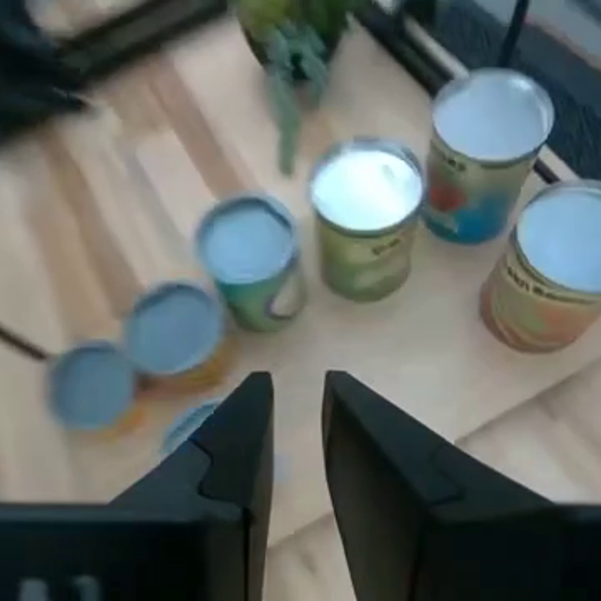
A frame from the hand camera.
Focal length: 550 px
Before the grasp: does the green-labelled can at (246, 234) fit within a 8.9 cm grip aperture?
yes
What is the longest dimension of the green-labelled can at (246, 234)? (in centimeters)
about 9.5 cm
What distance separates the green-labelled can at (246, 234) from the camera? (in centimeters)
about 34.7 cm
